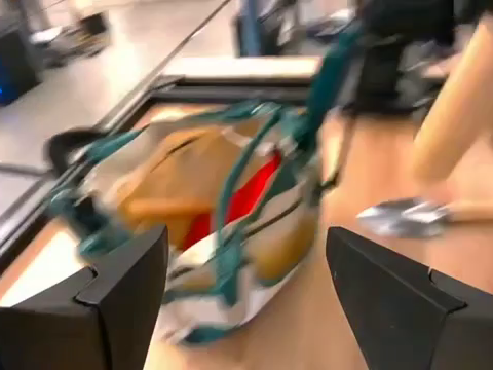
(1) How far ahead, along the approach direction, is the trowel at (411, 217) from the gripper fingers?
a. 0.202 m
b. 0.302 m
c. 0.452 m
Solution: a
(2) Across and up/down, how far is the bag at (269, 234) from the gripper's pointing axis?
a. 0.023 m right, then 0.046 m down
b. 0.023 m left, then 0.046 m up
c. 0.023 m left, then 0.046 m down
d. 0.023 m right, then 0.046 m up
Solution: a
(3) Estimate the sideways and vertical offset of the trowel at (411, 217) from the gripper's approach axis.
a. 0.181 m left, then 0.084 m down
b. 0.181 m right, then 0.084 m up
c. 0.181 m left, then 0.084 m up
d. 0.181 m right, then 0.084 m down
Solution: d
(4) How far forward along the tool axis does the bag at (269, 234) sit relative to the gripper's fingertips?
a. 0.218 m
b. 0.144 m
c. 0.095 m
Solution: c
